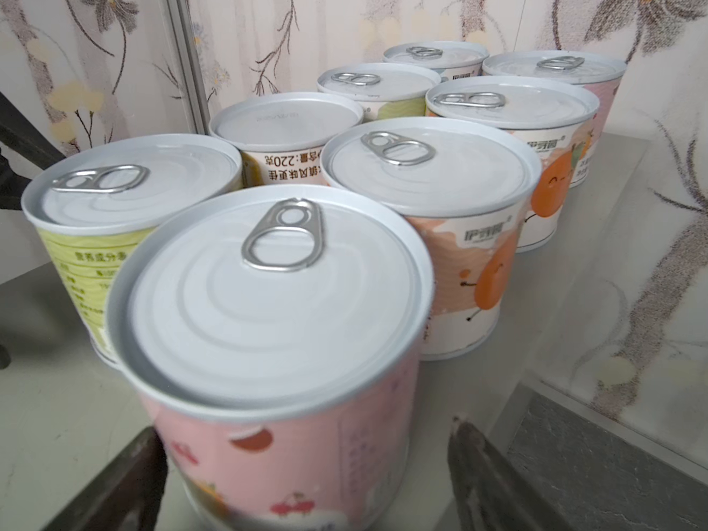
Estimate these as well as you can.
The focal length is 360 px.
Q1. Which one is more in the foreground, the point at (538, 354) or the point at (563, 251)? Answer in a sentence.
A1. Of the point at (538, 354) and the point at (563, 251), the shallower in depth is the point at (538, 354).

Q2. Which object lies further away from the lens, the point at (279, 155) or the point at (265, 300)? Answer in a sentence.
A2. Comparing the point at (279, 155) with the point at (265, 300), the object at greater depth is the point at (279, 155).

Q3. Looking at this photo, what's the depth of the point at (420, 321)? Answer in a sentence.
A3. From the lens, the point at (420, 321) is about 7.6 centimetres away.

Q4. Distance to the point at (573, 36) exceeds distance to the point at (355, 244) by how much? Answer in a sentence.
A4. The distance from the camera to the point at (573, 36) minus the distance to the point at (355, 244) comes out to 28.6 centimetres.

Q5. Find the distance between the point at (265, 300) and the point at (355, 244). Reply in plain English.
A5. Straight-line distance, the point at (265, 300) to the point at (355, 244): 2.8 centimetres.

